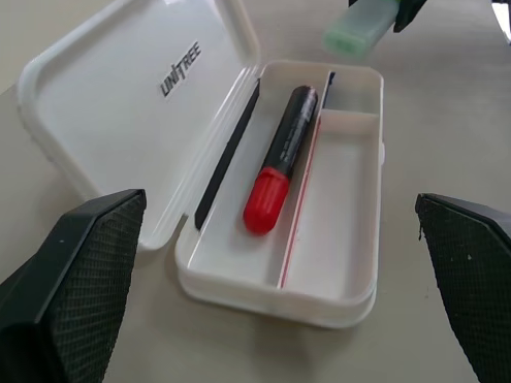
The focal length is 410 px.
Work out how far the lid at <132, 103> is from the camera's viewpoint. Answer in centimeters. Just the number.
16
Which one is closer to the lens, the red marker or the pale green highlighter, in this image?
red marker
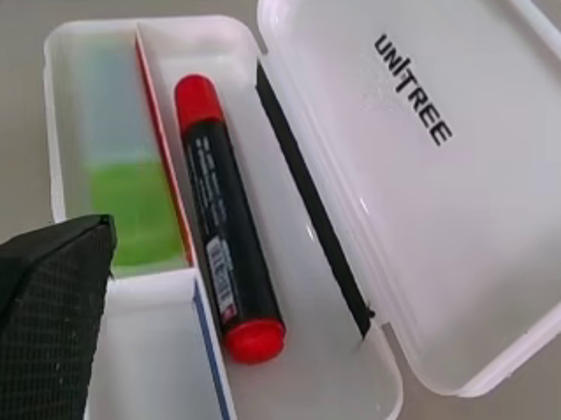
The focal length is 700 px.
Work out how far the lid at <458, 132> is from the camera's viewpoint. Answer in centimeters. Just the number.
19
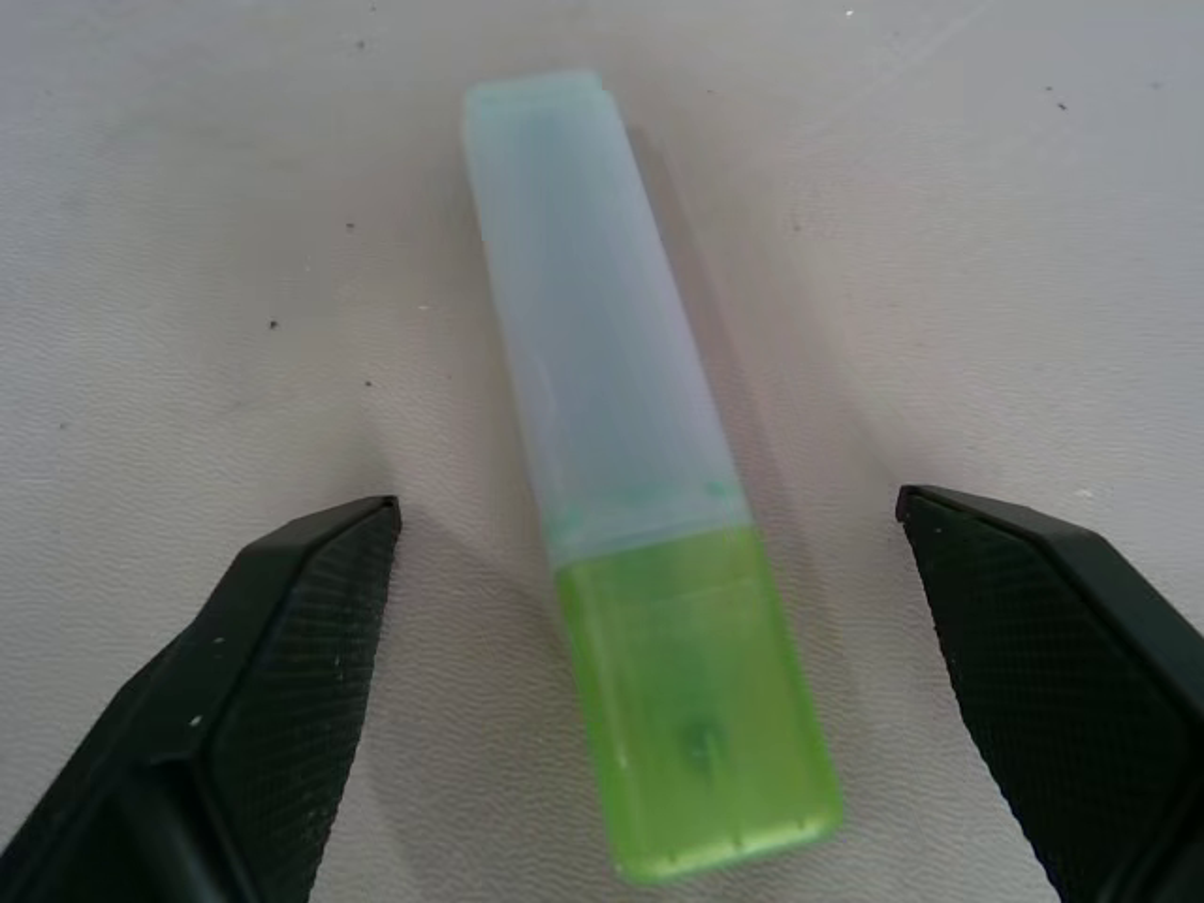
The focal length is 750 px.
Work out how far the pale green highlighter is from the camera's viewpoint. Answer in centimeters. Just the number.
8
